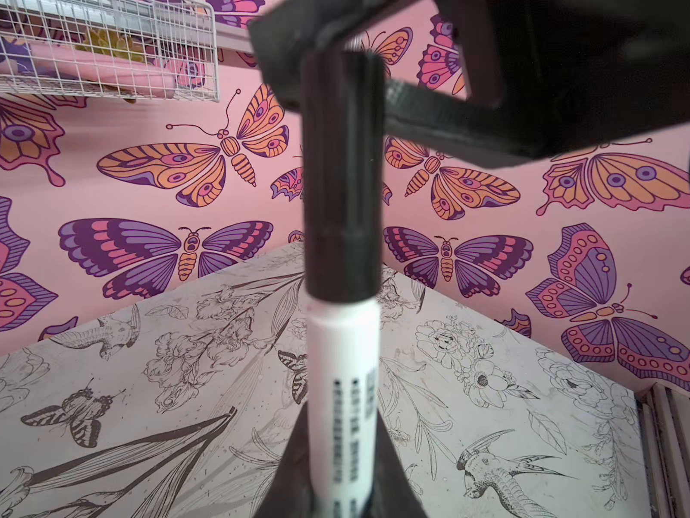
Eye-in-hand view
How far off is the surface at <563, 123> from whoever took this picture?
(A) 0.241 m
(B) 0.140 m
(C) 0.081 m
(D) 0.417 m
C
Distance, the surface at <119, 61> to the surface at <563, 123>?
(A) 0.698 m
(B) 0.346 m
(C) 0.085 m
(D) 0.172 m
B
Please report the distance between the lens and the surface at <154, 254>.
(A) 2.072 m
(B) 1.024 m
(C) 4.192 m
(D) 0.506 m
D
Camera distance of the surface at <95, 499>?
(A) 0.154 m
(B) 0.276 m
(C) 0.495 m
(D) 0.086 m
B
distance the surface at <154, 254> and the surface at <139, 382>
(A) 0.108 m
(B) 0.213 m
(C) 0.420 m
B
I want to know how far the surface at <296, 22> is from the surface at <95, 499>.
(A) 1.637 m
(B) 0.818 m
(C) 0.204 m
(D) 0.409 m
D
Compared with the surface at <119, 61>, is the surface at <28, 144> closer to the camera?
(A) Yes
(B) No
B
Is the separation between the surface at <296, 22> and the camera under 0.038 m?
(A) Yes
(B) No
B
